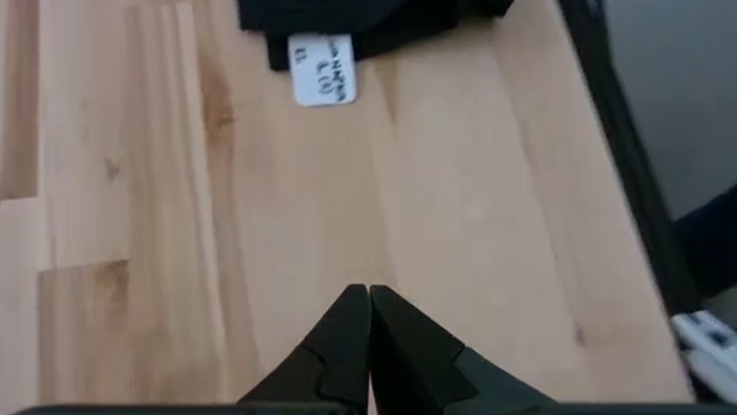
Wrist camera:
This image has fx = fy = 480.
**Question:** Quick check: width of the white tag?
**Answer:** It's about 1.4in across.

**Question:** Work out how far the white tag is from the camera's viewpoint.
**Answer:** I'd say 10.6in.

